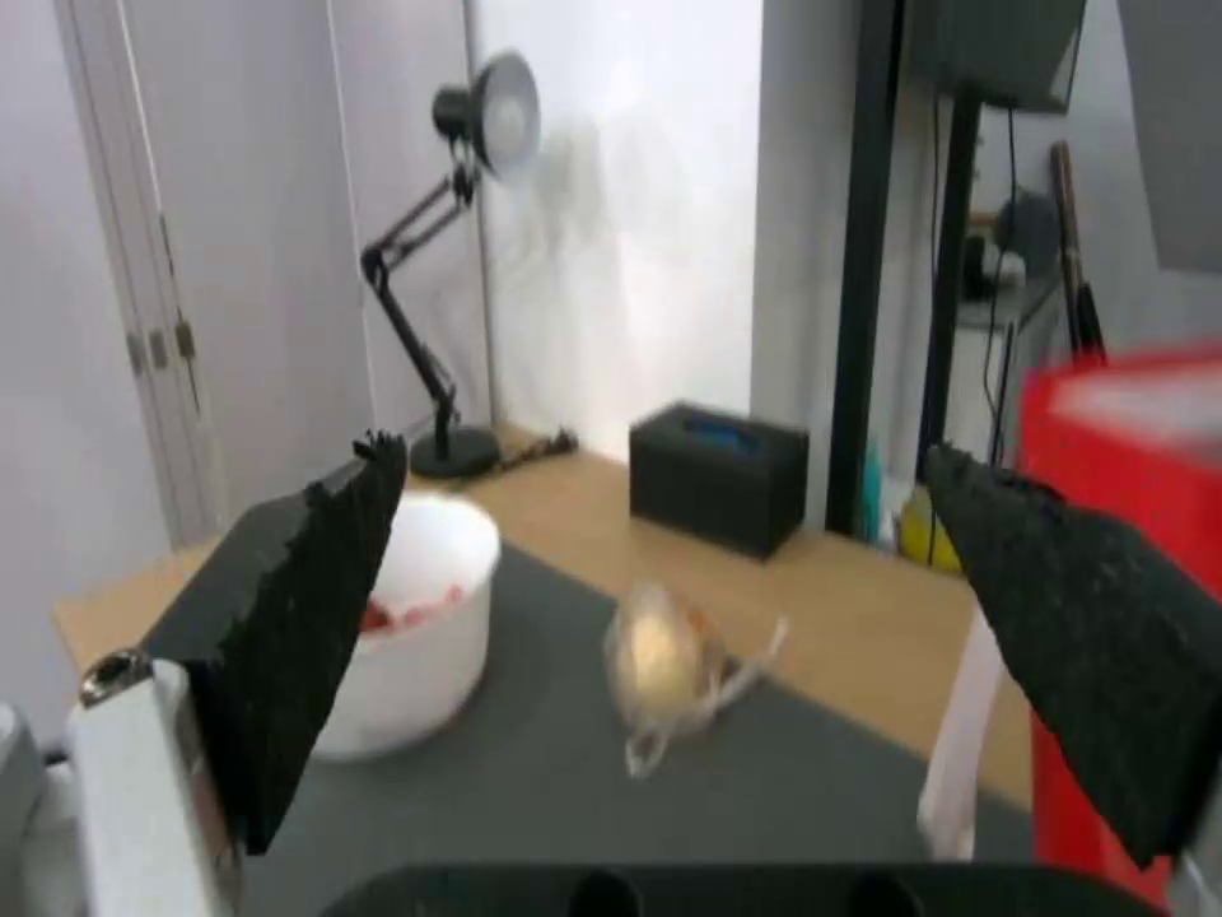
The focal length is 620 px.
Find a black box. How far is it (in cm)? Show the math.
Pixel: (714, 475)
Edges: (630, 459), (805, 500)
Size in pixels = sqrt((805 - 630)^2 + (500 - 459)^2) = 180 px
Real size: about 22.8 cm
Distance from the camera = focal length * real size / size in pixels = 620 * 22.8 / 180 = 78.5 cm
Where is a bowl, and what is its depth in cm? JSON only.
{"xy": [409, 676], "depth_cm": 48.7}
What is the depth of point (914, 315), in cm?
134.9
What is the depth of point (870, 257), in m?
0.828
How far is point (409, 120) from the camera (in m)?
1.150
